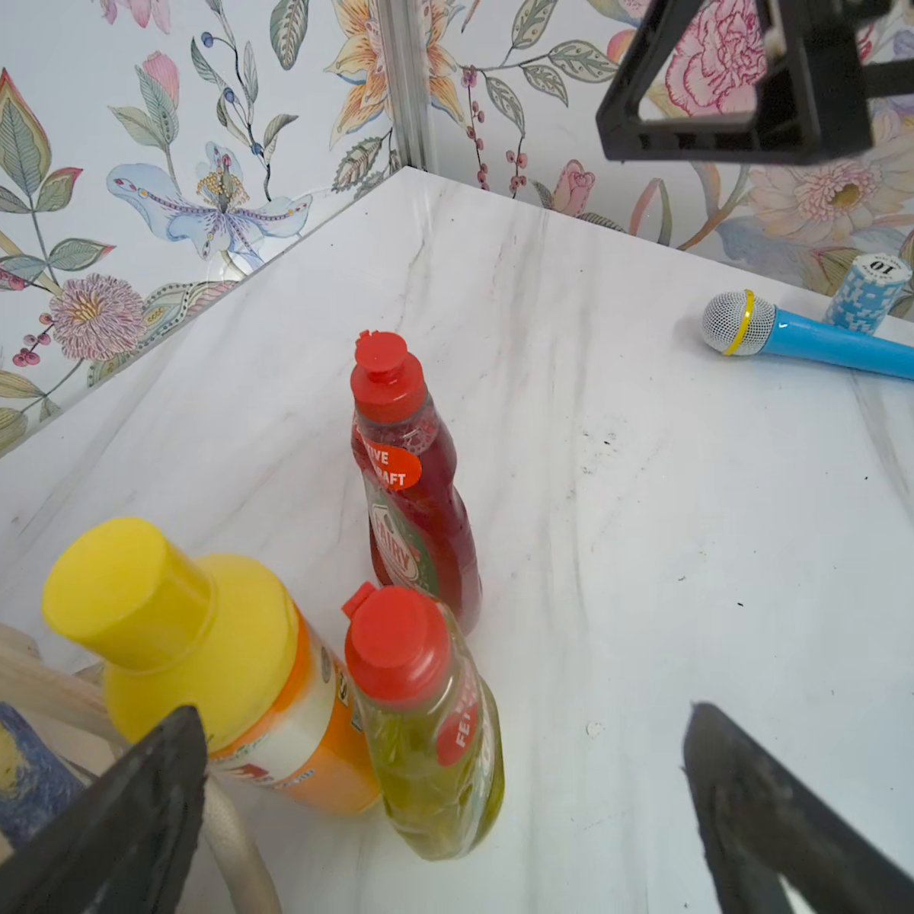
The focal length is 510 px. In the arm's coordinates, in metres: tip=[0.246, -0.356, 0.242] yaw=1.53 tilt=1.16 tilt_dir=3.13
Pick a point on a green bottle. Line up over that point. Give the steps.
Green bottle: at (436, 736)
Going straight down, the gripper lands at: (472, 810)
Offset right in the image: about -0.009 m
Offset up in the image: about 0.013 m
Image right, in the arm's axes = (cos(yaw), sin(yaw)) = (cos(1.53), sin(1.53)) = (0.041, 0.999)
Image up, in the arm's axes = (-sin(yaw), cos(yaw)) = (-0.999, 0.041)
Move = offset right * image right + offset up * image up = -0.009 * (0.041, 0.999) + 0.013 * (-0.999, 0.041) = (-0.013, -0.008) m
New position = tip + move = (0.246, -0.356) + (-0.013, -0.008) = (0.233, -0.364) m
Length of the move = sqrt((-0.013)^2 + (-0.008)^2) = 0.015 m
Lined up already (within 0.02 m)? 0.015 < 0.02, so yes
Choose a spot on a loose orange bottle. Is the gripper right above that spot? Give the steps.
Loose orange bottle: at (230, 665)
Going straight down, the gripper lands at: (472, 810)
Offset right in the image: about -0.059 m
Offset up in the image: about 0.022 m
Image right, in the arm's axes = (cos(yaw), sin(yaw)) = (cos(1.53), sin(1.53)) = (0.041, 0.999)
Image up, in the arm's axes = (-sin(yaw), cos(yaw)) = (-0.999, 0.041)
Move = offset right * image right + offset up * image up = -0.059 * (0.041, 0.999) + 0.022 * (-0.999, 0.041) = (-0.024, -0.058) m
New position = tip + move = (0.246, -0.356) + (-0.024, -0.058) = (0.222, -0.414) m
Length of the move = sqrt((-0.024)^2 + (-0.058)^2) = 0.063 m
Lined up (within 0.02 m)? 0.063 >= 0.02, so no
